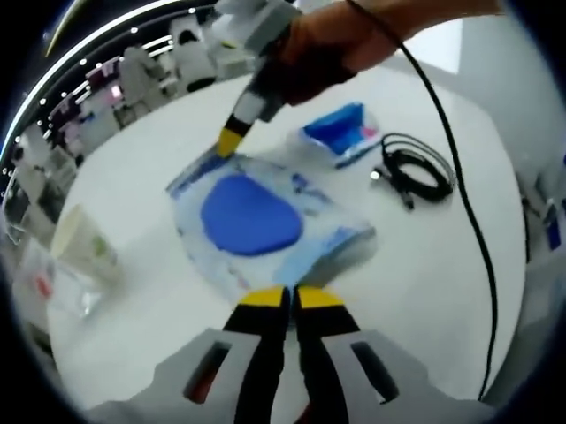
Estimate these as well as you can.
**Tell me the distance from the viewpoint to the spot at (292, 335). Roughly is fine. Reply in plain English.**
The depth of the spot at (292, 335) is 11 cm.

**What's the distance from my viewpoint to the spot at (336, 99)? Roughly is fine. Reply in plain English.**
The distance between the lens and the spot at (336, 99) is 41 cm.

**Say which is nearer to the lens: the spot at (386, 110) or the spot at (235, 169). Reply in plain English.**
Between the spot at (386, 110) and the spot at (235, 169), the one that comes first in depth is the spot at (235, 169).

**Tell me how far into the scene the spot at (218, 115) sits, measured from the camera. Roughly is fine. Reply in plain English.**
The distance between the lens and the spot at (218, 115) is 38 cm.

